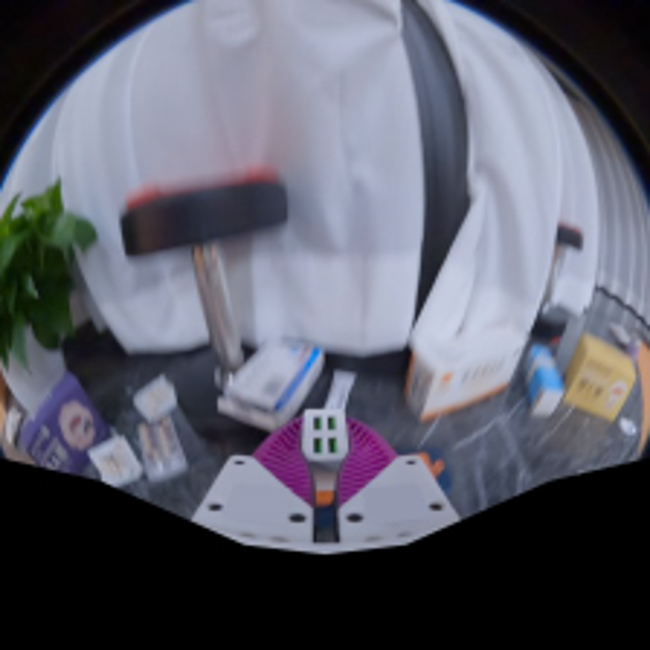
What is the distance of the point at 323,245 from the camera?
0.269 m

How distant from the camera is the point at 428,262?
271 millimetres

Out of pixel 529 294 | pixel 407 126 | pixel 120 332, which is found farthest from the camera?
pixel 120 332

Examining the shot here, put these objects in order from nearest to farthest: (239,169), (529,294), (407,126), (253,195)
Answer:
(253,195)
(407,126)
(239,169)
(529,294)

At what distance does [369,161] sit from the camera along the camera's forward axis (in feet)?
0.688

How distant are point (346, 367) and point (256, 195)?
0.259 metres

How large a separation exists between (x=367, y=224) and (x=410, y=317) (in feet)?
0.382

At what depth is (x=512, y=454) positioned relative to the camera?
8.10 inches

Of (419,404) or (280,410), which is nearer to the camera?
(280,410)

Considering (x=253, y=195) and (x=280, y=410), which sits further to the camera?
(x=280, y=410)

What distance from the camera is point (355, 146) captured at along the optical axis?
0.667 ft

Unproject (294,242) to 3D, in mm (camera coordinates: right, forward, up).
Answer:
(-35, 279, 94)

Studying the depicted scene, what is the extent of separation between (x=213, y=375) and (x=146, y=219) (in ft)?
0.677

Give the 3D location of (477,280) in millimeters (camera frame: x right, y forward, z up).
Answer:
(199, 286, 58)

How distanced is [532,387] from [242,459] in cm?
39.7

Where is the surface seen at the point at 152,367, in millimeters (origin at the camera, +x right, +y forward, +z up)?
(-311, 374, -77)

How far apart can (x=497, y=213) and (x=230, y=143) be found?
325mm

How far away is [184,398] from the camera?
0.823 ft

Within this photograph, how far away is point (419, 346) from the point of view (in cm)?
28.4

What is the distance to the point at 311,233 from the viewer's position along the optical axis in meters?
0.263

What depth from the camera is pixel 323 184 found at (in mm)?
219

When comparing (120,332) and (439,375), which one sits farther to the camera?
(120,332)

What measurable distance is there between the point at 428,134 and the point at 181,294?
0.384 metres
